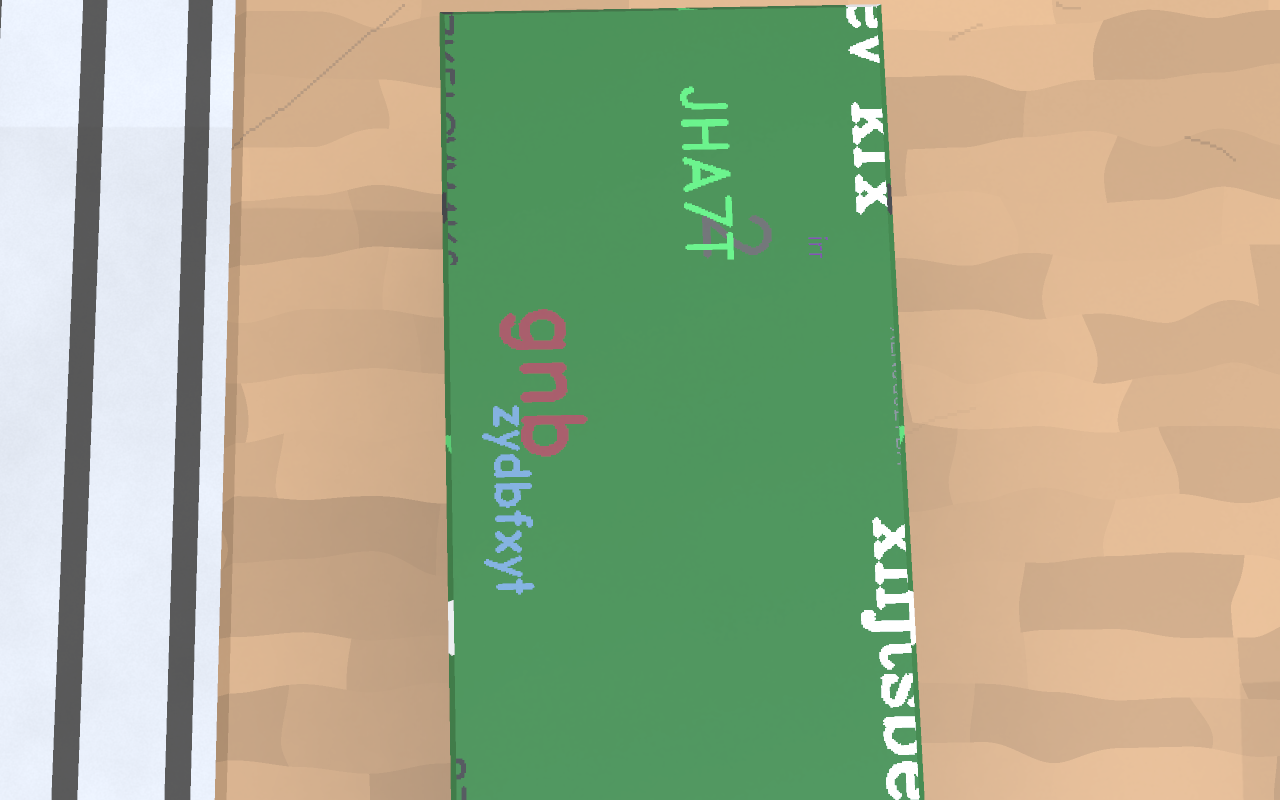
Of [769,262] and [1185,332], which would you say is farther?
[1185,332]

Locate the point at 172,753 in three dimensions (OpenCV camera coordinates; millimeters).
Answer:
(-145, 110, 1437)

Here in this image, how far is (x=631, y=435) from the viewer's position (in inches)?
25.82

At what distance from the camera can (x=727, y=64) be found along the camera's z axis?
678 millimetres

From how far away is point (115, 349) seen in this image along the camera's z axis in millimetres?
1487

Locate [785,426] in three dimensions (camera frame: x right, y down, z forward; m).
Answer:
(0.021, 0.004, 0.657)

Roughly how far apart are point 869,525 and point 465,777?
6.8 centimetres

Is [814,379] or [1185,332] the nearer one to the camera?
[814,379]

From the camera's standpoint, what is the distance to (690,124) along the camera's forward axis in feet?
2.212

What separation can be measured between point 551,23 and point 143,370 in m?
0.819

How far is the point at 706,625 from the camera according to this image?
64.5 centimetres

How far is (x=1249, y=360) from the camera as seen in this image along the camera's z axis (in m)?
0.748

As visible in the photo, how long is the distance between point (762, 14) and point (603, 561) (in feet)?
0.291

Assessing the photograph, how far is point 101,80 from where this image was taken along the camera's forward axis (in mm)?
1523

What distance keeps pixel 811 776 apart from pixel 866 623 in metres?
0.024

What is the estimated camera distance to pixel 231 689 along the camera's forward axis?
0.724 m

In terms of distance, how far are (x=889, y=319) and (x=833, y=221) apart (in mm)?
17

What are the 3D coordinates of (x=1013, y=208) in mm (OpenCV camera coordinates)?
(61, -31, 757)

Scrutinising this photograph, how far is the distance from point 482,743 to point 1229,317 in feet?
0.569

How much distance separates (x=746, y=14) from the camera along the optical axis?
681 millimetres
